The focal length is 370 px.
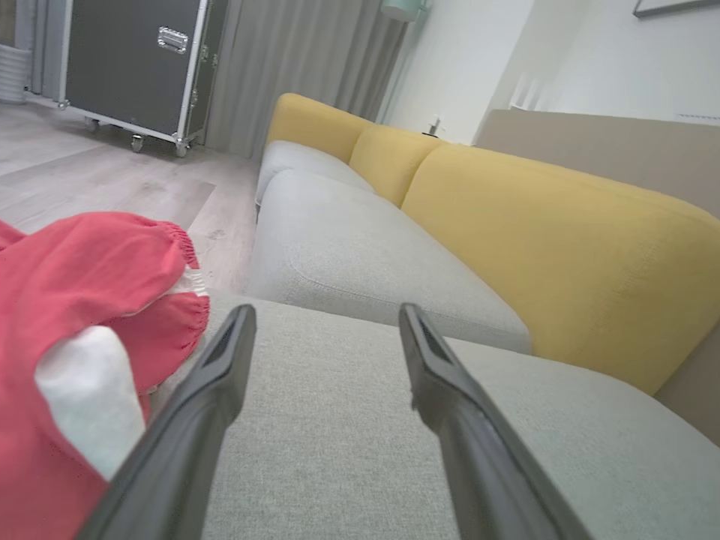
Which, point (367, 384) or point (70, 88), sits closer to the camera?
point (367, 384)

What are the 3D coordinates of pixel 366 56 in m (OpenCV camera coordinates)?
(0.052, -1.871, 3.288)

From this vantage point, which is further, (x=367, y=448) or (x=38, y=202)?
(x=38, y=202)

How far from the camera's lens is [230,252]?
1381 mm

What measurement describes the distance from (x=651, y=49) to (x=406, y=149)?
96.3cm

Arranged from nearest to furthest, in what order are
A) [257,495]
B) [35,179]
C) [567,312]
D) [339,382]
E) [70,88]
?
[257,495] < [339,382] < [567,312] < [35,179] < [70,88]

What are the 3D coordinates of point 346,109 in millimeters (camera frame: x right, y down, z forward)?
(-130, -1470, 3412)

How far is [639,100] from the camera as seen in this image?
143.1 centimetres

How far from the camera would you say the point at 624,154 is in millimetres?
1139

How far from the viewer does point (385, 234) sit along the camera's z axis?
0.945m

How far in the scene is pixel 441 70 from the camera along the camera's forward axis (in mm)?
2420

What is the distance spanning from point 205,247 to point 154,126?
4.331 feet

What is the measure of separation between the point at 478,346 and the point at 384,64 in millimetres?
3419

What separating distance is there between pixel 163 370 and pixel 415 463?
18.7 cm

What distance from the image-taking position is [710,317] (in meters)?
0.777

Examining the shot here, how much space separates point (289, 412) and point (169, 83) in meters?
2.429

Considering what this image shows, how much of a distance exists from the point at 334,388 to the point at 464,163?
1.219m

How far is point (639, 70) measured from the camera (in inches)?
57.50

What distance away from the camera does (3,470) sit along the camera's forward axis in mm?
97

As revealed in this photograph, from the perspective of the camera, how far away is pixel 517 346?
2.533 ft

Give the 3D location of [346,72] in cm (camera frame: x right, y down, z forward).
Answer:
(-11.9, -174.5, 329.7)

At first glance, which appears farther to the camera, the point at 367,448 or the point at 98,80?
the point at 98,80

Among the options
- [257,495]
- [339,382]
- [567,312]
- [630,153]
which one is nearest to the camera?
[257,495]
